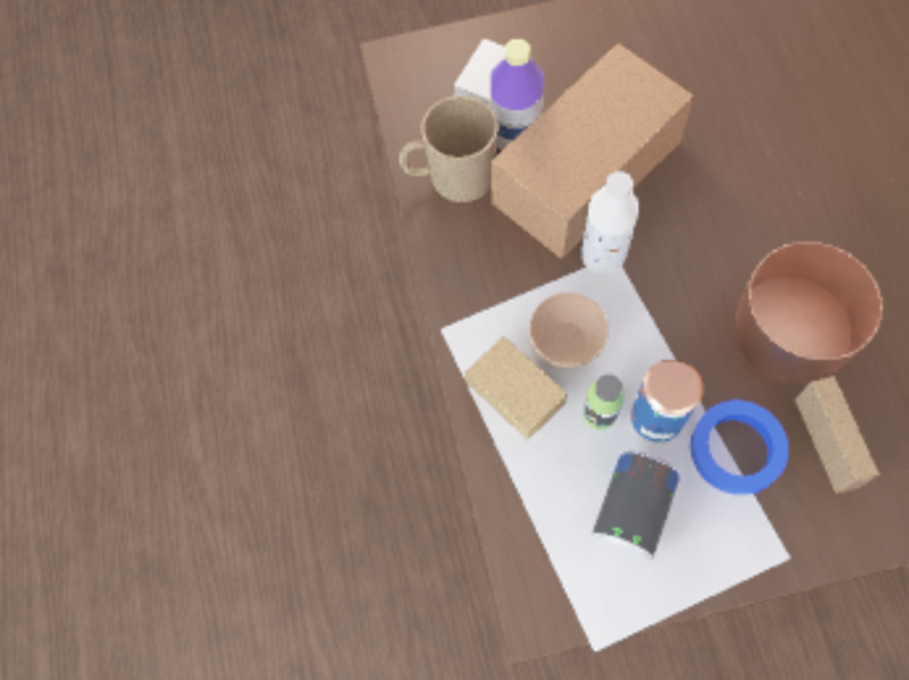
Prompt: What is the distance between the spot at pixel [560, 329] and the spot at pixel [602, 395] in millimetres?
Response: 164mm

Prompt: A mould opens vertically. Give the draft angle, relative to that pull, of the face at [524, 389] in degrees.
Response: 90 degrees

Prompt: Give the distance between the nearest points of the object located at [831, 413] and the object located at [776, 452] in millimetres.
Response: 37mm

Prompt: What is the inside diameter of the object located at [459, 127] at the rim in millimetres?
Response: 91mm

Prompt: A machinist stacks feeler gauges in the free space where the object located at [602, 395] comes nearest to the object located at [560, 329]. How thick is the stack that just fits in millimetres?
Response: 35mm

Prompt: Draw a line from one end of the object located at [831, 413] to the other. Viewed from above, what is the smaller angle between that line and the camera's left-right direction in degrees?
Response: 75 degrees

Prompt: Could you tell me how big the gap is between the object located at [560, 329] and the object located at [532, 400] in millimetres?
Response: 14mm

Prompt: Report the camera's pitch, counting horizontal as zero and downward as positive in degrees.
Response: 68 degrees

